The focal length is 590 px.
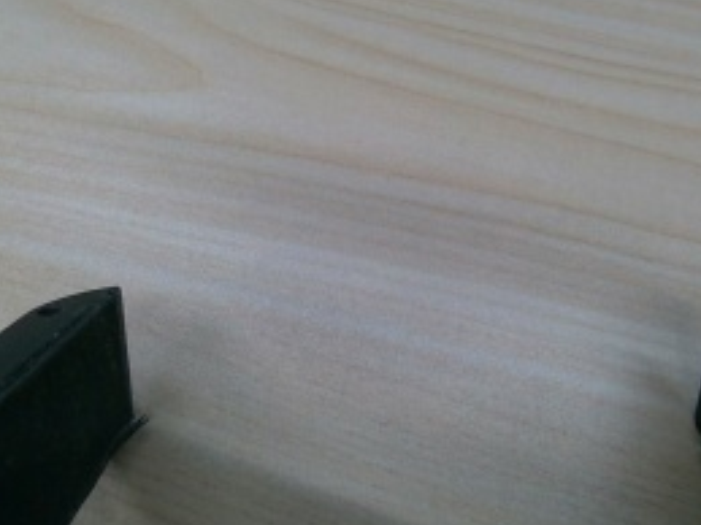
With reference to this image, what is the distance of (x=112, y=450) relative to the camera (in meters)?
0.088

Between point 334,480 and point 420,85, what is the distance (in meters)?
0.084

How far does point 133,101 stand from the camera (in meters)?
0.128

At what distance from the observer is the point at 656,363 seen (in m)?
0.100

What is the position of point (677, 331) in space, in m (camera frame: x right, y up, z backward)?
(0.058, -0.012, -0.103)

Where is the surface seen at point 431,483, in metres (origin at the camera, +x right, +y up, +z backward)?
(0.013, -0.034, -0.092)

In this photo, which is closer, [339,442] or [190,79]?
[339,442]

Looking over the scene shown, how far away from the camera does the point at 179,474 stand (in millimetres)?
92

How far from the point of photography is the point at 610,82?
0.426 feet

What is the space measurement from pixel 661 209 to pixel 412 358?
5.9cm

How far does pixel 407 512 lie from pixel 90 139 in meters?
0.096

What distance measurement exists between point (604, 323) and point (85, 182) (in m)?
0.103

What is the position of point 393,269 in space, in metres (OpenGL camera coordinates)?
(0.008, -0.001, -0.109)

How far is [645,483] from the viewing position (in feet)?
0.300

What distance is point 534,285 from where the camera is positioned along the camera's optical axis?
0.107 m

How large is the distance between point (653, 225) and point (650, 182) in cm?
1.0

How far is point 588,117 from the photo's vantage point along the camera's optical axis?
12.5cm

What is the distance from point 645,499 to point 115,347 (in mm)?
82

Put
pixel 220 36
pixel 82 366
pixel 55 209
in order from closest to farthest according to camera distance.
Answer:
pixel 82 366 → pixel 55 209 → pixel 220 36

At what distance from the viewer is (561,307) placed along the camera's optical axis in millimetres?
105

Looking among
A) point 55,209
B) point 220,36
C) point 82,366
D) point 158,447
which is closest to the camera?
point 82,366

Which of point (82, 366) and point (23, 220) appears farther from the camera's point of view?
point (23, 220)

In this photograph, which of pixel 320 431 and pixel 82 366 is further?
pixel 320 431
